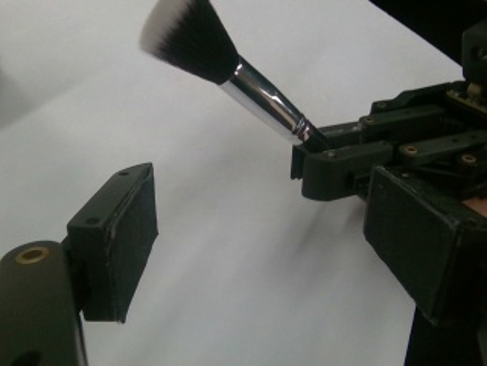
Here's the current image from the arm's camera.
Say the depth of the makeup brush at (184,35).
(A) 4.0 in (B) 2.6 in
(A)
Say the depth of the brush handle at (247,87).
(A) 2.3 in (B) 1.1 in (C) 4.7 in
(C)
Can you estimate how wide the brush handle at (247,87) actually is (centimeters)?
1.2 cm
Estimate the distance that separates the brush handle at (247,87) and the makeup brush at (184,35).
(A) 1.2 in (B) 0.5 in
(A)
